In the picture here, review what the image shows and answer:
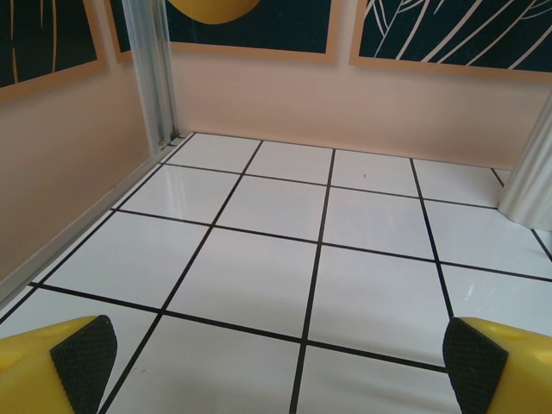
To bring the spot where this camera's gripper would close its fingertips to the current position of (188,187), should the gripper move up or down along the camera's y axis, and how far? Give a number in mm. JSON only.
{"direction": "up", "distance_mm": 57}

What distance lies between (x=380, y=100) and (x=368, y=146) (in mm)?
64

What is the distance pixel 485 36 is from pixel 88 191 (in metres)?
0.485

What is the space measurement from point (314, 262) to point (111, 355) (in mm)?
203

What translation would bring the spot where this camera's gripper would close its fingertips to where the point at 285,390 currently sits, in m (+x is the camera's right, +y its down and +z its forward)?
(0.005, 0.069, 0.100)

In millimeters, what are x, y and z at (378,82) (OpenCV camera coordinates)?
(132, -161, 433)

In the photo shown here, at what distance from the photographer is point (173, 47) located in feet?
1.538

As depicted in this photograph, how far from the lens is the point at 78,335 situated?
0.078 meters

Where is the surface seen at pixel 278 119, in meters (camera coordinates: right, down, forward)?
(0.005, -0.128, 0.489)

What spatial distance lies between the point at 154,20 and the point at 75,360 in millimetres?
468

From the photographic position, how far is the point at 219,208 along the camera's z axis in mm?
339

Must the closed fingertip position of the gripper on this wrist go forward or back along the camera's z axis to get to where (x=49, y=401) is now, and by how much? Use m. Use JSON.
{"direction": "back", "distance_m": 0.025}

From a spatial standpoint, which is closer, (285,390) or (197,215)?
(285,390)

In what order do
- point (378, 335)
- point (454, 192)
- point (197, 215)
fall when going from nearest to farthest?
point (378, 335) < point (197, 215) < point (454, 192)

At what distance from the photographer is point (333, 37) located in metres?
0.418

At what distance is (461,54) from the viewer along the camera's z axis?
15.70 inches

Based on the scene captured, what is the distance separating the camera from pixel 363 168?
0.417 meters

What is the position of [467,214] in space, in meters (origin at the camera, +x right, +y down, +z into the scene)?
(0.195, 0.005, 0.343)

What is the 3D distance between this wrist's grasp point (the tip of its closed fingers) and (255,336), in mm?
138

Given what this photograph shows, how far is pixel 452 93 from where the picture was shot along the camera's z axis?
1.383ft

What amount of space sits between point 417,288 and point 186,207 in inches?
8.67

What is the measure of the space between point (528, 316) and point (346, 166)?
24.0 cm

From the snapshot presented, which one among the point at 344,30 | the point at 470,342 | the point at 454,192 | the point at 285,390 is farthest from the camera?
the point at 344,30

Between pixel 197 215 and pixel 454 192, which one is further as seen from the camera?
pixel 454 192

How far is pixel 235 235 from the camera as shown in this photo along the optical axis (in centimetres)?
30.5

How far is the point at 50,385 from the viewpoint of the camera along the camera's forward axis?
6.9 centimetres

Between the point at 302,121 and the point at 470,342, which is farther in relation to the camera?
the point at 302,121
